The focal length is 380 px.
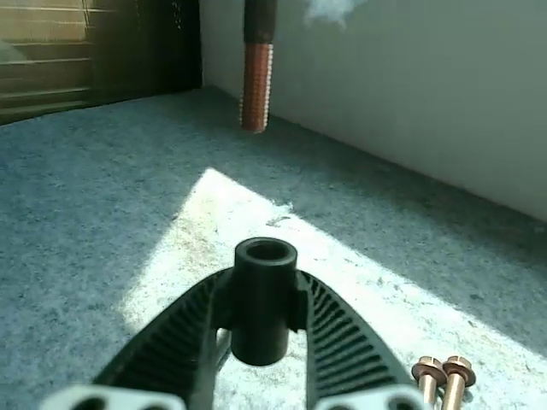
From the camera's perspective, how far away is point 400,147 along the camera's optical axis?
50.6 cm

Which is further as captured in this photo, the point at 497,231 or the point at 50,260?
the point at 497,231

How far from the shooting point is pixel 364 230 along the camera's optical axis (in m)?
0.380

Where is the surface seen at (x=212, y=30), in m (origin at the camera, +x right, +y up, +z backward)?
(-0.128, 0.317, -0.700)

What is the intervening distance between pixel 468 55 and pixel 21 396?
0.478m

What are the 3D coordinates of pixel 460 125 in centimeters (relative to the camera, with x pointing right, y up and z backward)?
(20.3, 9.1, -44.4)

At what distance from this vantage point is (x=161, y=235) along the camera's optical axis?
35.2 cm

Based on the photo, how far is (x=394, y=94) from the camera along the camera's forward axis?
486 mm

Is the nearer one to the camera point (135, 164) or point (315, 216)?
point (315, 216)

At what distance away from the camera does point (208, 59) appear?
741 mm

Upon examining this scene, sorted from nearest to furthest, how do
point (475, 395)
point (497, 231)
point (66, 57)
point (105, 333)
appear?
point (475, 395) → point (105, 333) → point (497, 231) → point (66, 57)

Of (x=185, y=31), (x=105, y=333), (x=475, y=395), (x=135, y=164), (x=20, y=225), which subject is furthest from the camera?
(x=185, y=31)

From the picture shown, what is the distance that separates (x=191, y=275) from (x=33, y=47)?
1.578 ft

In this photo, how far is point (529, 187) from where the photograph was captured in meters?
0.415

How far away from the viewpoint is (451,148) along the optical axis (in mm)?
460

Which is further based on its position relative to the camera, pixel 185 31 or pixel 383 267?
pixel 185 31

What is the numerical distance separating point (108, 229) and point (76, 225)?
0.030 m

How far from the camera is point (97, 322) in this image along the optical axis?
0.265 meters

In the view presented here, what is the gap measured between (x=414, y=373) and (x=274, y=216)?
0.647ft

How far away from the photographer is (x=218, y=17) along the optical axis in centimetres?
67.8

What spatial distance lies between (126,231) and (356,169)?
0.931 ft

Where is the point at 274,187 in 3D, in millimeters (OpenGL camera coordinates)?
(-9, 21, -440)

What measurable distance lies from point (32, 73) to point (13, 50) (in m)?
0.039
